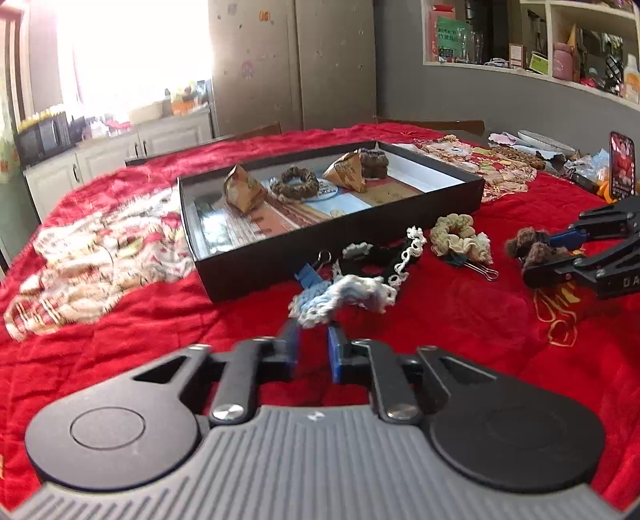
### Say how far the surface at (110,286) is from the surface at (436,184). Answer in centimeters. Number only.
40.8

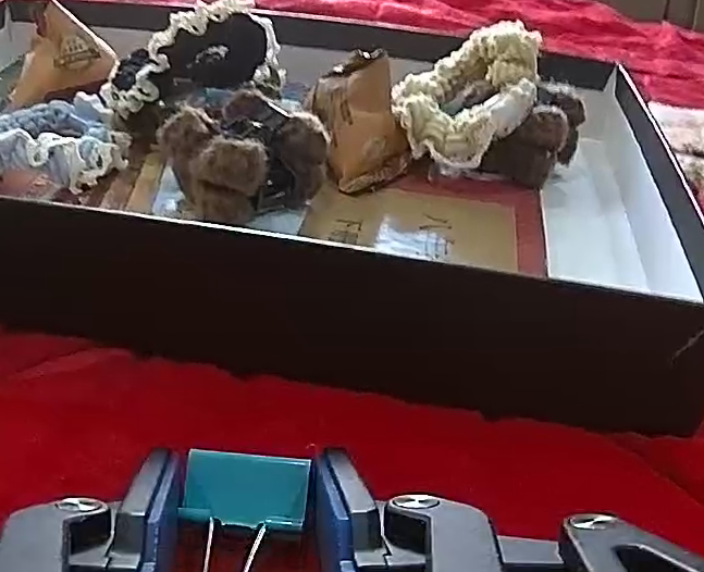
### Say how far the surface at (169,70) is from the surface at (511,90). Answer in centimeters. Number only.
12.9

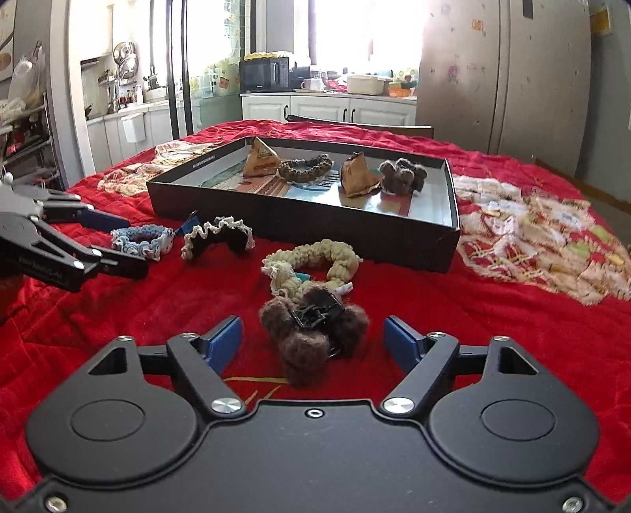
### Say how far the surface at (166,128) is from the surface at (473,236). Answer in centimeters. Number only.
277.4

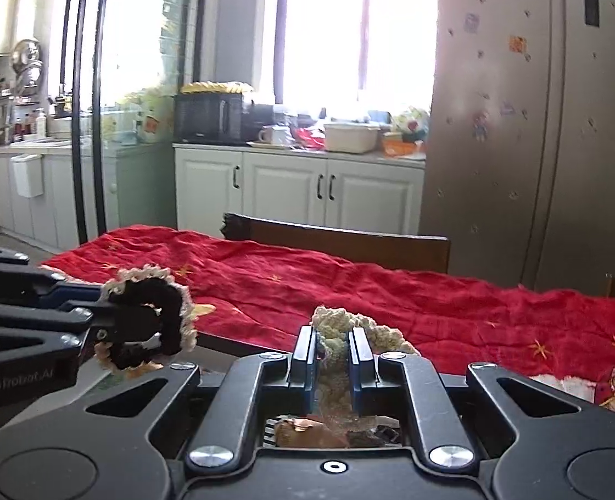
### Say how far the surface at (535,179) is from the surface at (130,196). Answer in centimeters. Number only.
198.1

